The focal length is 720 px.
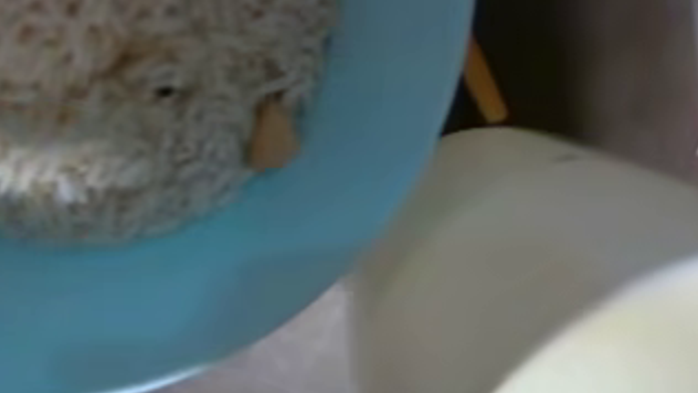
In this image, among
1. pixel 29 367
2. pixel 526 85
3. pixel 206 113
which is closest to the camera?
pixel 29 367

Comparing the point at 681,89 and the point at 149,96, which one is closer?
the point at 149,96

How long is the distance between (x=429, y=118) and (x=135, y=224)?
6.0cm

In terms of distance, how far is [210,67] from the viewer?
0.399 feet

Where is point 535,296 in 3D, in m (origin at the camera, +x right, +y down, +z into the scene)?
(0.021, 0.011, 0.080)

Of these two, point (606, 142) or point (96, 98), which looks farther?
point (606, 142)

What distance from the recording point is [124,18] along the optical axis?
0.11 metres

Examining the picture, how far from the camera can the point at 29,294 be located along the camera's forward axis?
116 mm

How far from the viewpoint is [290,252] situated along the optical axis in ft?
0.36

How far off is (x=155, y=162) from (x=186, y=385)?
59 millimetres

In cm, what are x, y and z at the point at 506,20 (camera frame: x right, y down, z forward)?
(3.1, -3.5, 14.1)

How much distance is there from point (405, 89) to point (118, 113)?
0.05m

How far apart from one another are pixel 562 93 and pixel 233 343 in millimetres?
88

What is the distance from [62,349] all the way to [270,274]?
3.2 centimetres

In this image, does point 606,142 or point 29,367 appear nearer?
point 29,367

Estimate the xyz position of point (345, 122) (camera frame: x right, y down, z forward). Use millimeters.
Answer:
(0, -12, 114)

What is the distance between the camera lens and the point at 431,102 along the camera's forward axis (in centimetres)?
9.4

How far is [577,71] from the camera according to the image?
147 millimetres

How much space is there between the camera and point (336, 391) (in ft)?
0.54

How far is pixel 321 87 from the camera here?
0.12m

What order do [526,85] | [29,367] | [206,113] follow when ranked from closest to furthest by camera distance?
[29,367], [206,113], [526,85]

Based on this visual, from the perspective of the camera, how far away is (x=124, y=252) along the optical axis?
126 mm
